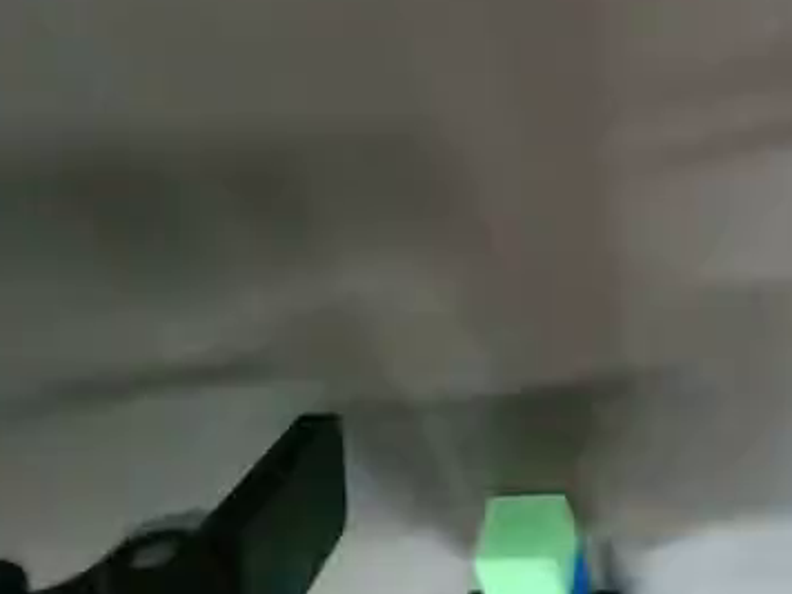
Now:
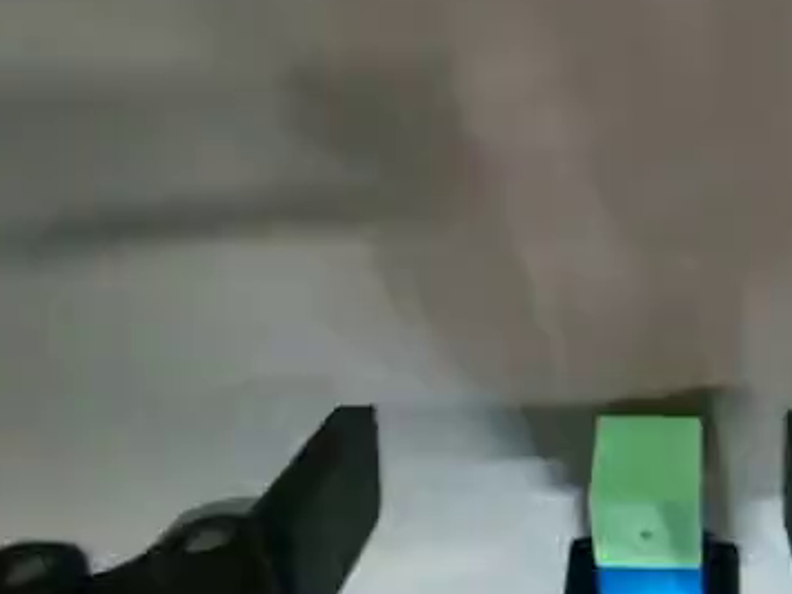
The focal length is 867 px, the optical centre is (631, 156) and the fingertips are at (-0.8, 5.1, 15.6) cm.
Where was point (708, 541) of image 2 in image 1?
[586, 592]
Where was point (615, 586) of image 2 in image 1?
out of view
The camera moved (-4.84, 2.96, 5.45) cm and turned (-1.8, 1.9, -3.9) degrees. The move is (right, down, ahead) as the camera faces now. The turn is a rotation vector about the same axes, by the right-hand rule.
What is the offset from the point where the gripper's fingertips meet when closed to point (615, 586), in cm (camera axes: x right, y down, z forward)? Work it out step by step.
Match in image 1: out of view, so can't triangulate
Estimated depth ≈ 15.1 cm
Right of the camera = (x − centre x) × depth ÷ focal length = (615 − 631) × 15.1 ÷ 867 = -0.3 cm
Down from the camera = (y − centre y) × depth ÷ focal length = (586 − 156) × 15.1 ÷ 867 = 7.5 cm
Offset = (right, down, depth) − fingertips = (-0.3, 7.5, 15.1) − (-0.8, 5.1, 15.6) = (0.5, 2.4, -0.5) cm
Would closing now pinch that exact spot? no
